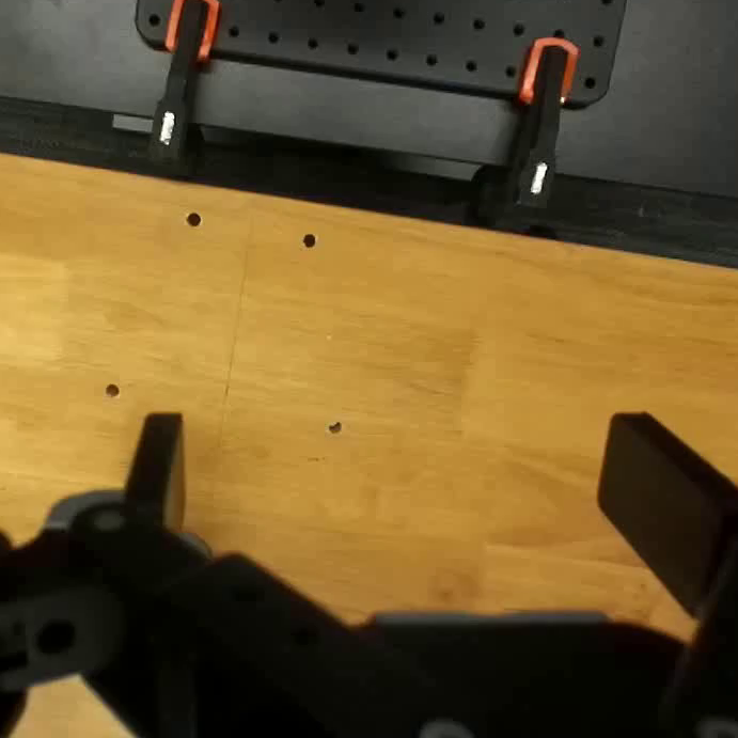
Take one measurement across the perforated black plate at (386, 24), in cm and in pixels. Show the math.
Physical size ~ 29.7 cm
Opposite edges: (143, 37), (617, 37)
Size in the image = 617 - 143 = 474 px
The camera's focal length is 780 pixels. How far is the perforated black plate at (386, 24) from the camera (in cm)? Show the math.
Depth = focal length * physical size / size in the image = 780 * 29.7 / 474 = 48.9 cm
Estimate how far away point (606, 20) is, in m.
0.484
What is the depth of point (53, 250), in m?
0.543
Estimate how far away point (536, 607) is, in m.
0.566
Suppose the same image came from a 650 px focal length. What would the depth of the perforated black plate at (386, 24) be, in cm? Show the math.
Depth = focal length * physical size / size in the image = 650 * 29.7 / 474 = 40.7 cm
